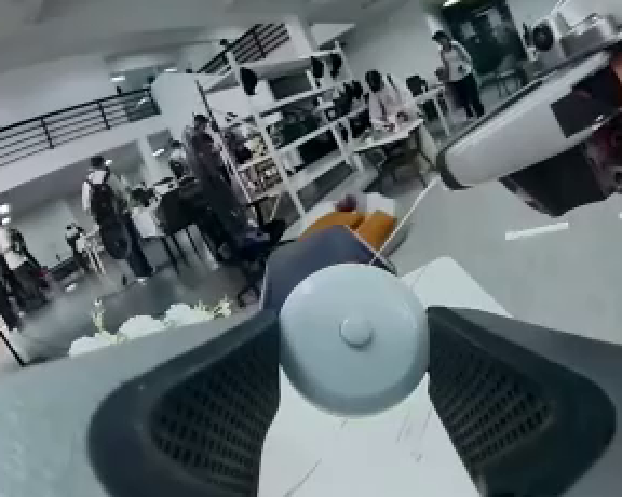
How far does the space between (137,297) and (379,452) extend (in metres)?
3.563

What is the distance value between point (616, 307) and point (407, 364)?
5.453ft

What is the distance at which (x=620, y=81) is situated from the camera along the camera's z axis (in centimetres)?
11.3

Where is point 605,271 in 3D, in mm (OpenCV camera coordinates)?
(1434, 210, 1291)

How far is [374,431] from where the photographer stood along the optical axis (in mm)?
463

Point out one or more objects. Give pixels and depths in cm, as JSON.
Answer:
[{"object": "round tape measure", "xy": [353, 338], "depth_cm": 10.2}]

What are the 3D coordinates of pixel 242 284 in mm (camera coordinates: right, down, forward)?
(-563, 304, 2790)

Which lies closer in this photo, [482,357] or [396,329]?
[482,357]

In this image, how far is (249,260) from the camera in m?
2.721

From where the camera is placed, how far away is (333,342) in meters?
0.104

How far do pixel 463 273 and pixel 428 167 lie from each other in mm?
3427

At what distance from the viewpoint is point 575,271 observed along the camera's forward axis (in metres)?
1.417

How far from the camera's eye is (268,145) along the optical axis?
2.739 metres

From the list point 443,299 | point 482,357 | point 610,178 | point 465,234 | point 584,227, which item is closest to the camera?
point 482,357

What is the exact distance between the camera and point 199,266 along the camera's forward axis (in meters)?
3.485

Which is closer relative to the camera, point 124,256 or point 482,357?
point 482,357

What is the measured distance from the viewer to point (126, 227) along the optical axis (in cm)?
349.9

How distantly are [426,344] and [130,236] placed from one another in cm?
400.0
